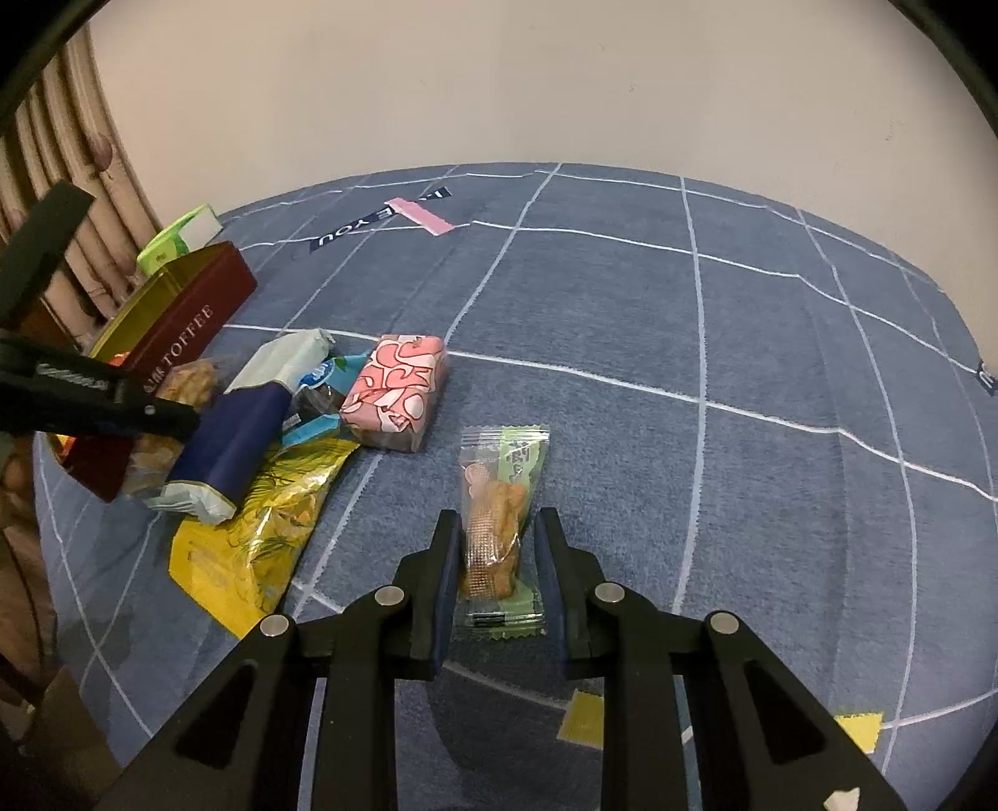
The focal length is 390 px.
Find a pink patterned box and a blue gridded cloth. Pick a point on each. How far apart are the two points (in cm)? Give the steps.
Pink patterned box: at (395, 389), depth: about 14.5 cm
Blue gridded cloth: at (748, 344), depth: about 16.4 cm
Offset in the image plane: about 17.0 cm
Depth offset = 16.4 - 14.5 = 1.9 cm
Distance = sqrt(offset in the image plane^2 + depth offset^2) = sqrt(17.0^2 + 1.9^2) = 17.1 cm
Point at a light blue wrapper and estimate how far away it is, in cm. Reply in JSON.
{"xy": [321, 373], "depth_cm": 15.2}
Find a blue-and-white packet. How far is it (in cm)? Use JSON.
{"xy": [244, 437], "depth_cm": 13.8}
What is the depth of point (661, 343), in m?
0.171
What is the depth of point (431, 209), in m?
0.296
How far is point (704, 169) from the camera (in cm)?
27.8
